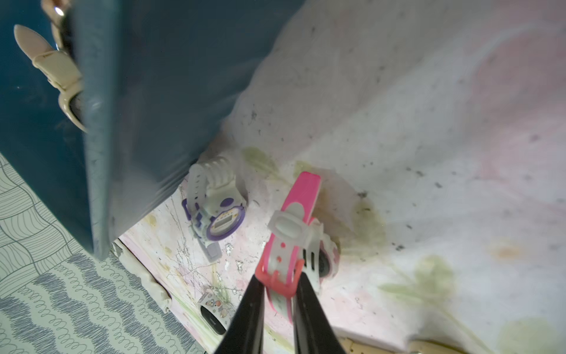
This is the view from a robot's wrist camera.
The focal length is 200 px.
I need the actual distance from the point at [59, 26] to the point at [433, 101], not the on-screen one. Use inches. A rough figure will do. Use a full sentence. The point at [59, 26] and the point at [433, 101] are 5 inches apart.
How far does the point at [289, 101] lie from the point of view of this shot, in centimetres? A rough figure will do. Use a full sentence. From where the picture was taken, the point at [289, 101] is about 8 centimetres away.
